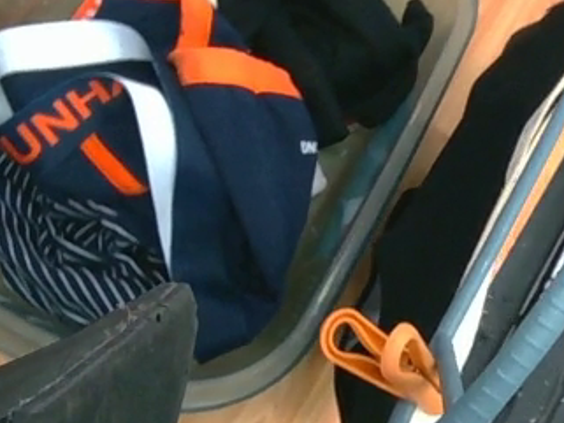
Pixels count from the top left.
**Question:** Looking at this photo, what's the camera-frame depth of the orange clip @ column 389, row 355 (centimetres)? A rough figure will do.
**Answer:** Roughly 24 centimetres.

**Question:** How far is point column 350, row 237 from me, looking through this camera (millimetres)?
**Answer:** Close to 420 millimetres.

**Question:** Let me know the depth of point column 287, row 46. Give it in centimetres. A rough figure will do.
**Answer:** It's 45 centimetres away.

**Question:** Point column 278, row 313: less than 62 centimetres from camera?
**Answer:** yes

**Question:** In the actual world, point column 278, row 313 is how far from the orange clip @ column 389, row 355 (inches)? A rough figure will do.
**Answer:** Approximately 7 inches.

